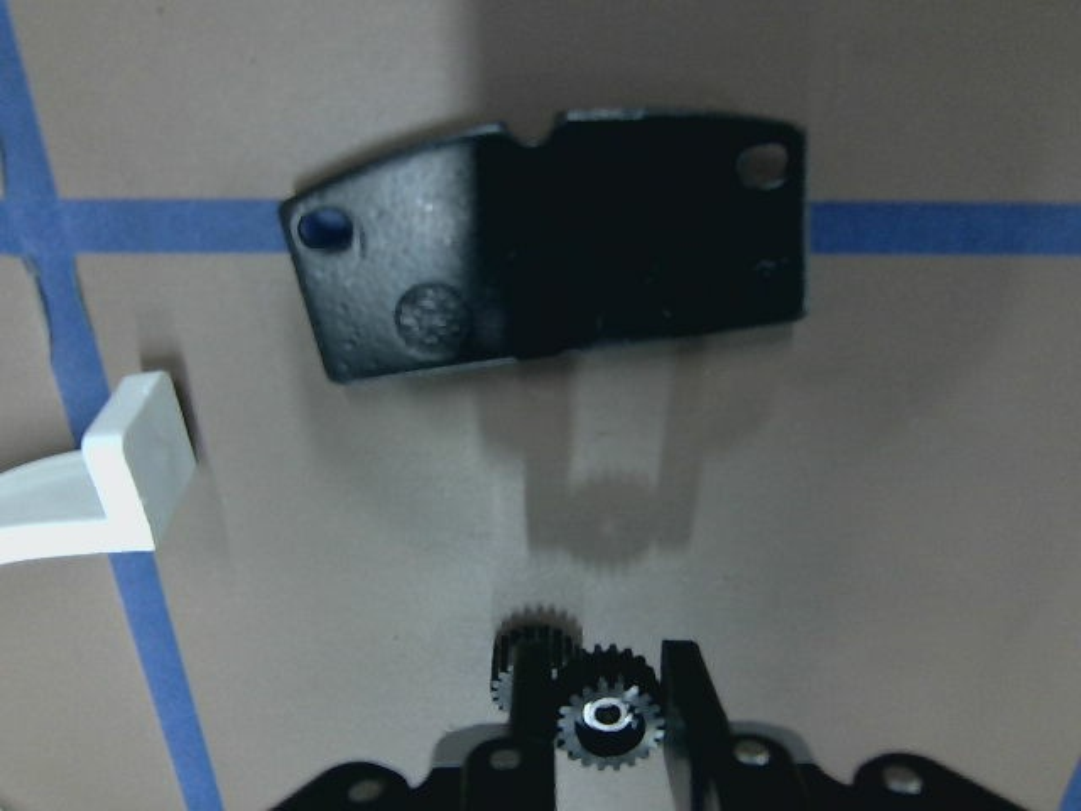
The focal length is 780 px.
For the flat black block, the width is 4 cm.
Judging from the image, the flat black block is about 9 cm long.
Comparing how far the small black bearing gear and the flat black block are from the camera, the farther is the small black bearing gear.
